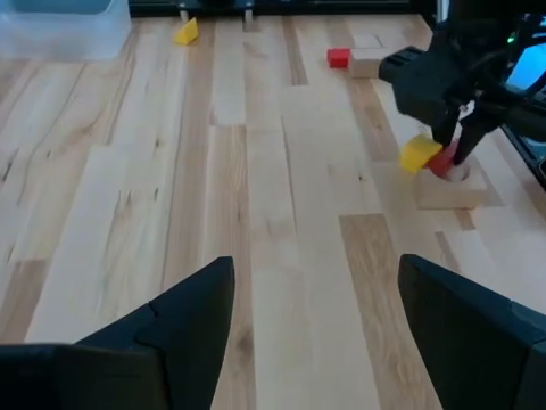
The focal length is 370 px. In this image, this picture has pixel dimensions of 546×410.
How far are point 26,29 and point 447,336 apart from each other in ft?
2.058

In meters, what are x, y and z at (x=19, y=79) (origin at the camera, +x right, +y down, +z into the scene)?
(-0.344, -0.171, 0.507)

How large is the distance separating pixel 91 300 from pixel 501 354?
0.311 metres

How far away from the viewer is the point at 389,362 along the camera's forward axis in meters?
0.274

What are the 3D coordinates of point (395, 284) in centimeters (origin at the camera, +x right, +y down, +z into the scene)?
(10.6, 6.9, 31.6)

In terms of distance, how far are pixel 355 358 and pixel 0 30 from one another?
0.606 metres

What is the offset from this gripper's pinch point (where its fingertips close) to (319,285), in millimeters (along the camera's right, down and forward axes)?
(27, 48, 206)

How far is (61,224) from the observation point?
352 millimetres

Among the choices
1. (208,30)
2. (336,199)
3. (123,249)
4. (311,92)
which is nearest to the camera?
(123,249)

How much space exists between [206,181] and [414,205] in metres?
0.217

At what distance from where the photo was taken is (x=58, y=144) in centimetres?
42.5

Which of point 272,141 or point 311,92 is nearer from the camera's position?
point 272,141

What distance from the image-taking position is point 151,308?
2.86 inches

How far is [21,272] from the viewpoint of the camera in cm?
31.9

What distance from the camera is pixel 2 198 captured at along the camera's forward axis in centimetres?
37.2

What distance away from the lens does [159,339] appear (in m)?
0.061

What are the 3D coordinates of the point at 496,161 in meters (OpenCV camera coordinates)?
(0.258, -0.051, 0.416)

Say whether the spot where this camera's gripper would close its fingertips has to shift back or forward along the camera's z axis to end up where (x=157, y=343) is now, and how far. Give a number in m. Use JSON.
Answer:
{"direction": "back", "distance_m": 0.049}

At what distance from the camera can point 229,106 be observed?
47.4 cm

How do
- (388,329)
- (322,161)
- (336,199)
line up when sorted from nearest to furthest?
(388,329) < (336,199) < (322,161)

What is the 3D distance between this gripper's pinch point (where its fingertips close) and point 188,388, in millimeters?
51

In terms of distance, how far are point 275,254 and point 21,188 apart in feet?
0.892

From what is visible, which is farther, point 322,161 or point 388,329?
point 322,161

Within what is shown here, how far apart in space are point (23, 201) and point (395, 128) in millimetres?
418

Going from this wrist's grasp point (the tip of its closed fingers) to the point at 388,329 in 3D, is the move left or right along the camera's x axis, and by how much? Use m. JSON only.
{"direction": "right", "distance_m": 0.079}

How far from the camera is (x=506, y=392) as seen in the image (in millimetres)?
61

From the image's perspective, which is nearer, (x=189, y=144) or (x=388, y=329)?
(x=388, y=329)
